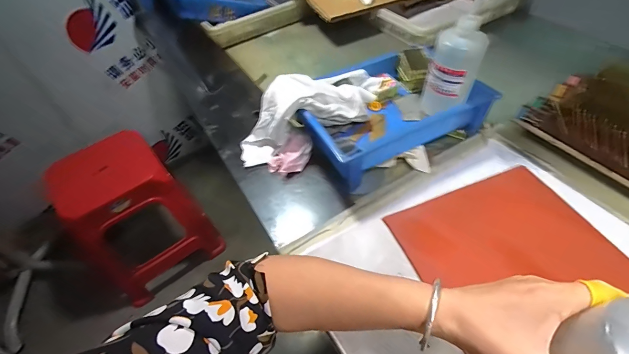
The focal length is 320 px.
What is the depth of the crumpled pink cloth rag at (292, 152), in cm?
55.9
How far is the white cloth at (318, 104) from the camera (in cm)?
55.5
